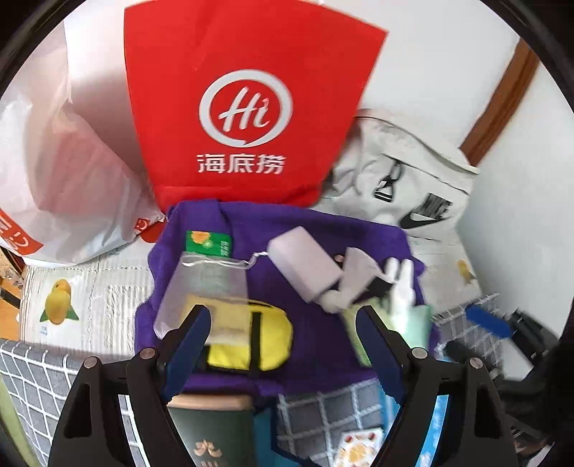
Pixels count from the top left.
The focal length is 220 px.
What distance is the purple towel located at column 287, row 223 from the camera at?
28.9 centimetres
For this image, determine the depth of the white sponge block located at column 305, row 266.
24.7 centimetres
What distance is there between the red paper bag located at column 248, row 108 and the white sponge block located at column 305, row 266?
17.6 centimetres
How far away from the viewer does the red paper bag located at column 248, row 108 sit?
16.9 centimetres
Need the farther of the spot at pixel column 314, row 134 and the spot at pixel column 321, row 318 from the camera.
the spot at pixel column 321, row 318
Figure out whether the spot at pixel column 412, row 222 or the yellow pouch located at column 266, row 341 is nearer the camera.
the yellow pouch located at column 266, row 341
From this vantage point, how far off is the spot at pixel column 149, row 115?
15.2 centimetres
